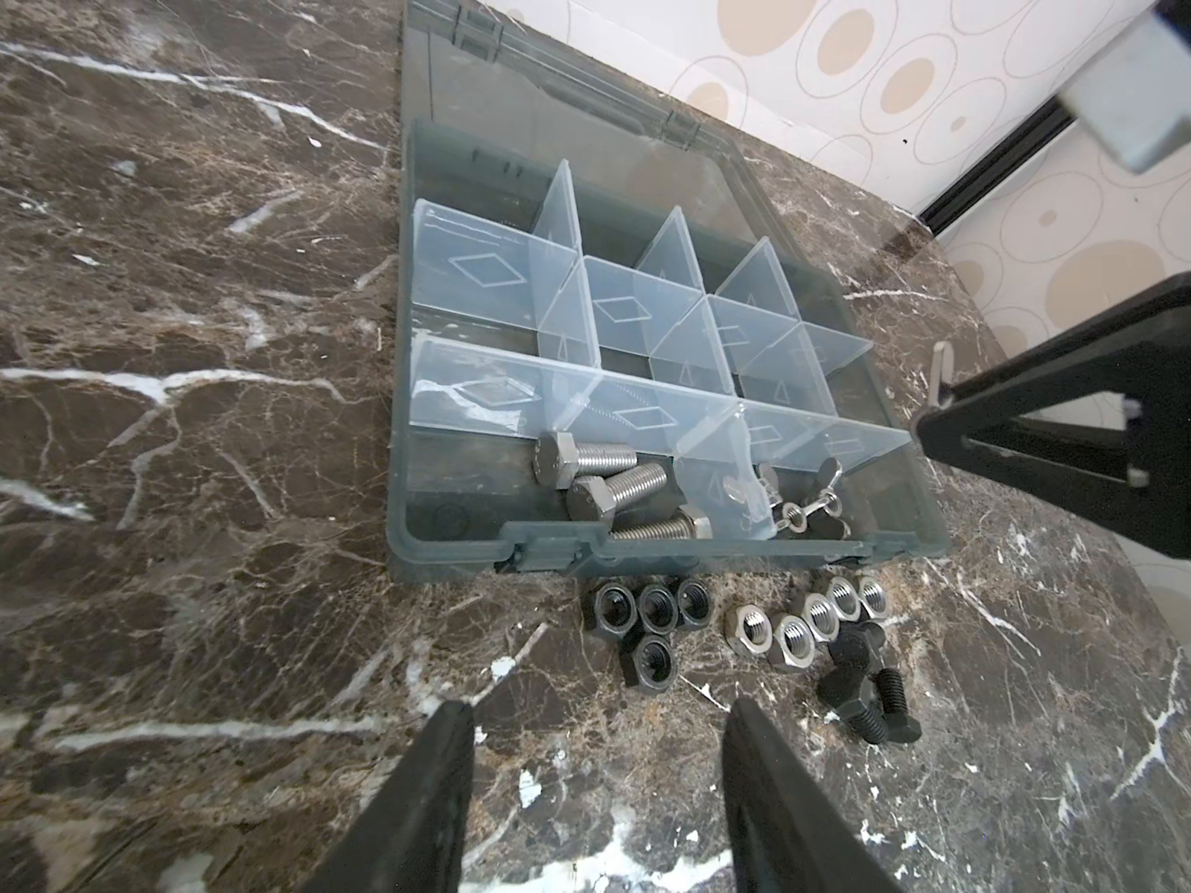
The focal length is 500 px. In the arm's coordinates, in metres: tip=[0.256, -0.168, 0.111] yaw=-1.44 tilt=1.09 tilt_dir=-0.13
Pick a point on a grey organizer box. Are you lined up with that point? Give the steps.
Grey organizer box: pixel (733, 404)
Spot straight below the gripper: (453, 759)
Offset right in the image ~ 0.096 m
Offset up in the image ~ 0.135 m
Image right, in the arm's axes = (cos(yaw), sin(yaw)) = (cos(-1.44), sin(-1.44)) = (0.130, -0.991)
Image up, in the arm's axes = (-sin(yaw), cos(yaw)) = (0.991, 0.130)
Move = offset right * image right + offset up * image up = 0.096 * (0.130, -0.991) + 0.135 * (0.991, 0.130) = (0.146, -0.078) m
Target = tip + move = (0.256, -0.168) + (0.146, -0.078) = (0.402, -0.246) m
Length of the move = sqrt(0.146**2 + (-0.078)**2) = 0.166 m
Lined up (within 0.02 m)? 0.166 >= 0.02, so no
